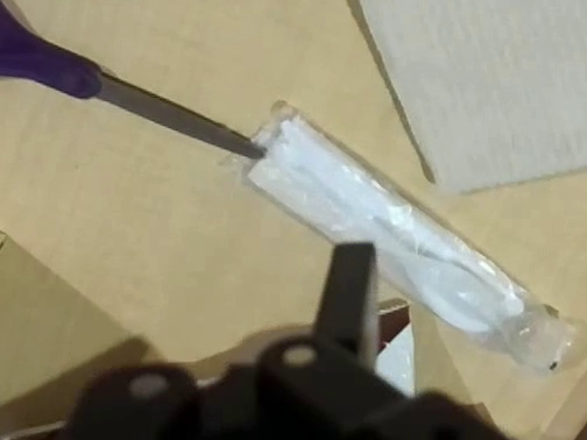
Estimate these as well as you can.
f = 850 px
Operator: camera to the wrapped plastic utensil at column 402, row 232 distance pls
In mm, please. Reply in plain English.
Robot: Depth: 447 mm.
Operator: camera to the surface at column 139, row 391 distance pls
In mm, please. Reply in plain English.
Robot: Depth: 113 mm.
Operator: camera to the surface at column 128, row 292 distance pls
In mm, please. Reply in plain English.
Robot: Depth: 511 mm.
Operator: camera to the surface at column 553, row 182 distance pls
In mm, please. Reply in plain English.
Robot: Depth: 429 mm.
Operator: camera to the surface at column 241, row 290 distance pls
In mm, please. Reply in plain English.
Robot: Depth: 497 mm.
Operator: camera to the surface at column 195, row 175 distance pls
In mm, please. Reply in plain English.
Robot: Depth: 466 mm.
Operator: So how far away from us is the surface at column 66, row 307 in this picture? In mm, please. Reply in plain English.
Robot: 523 mm from the camera.
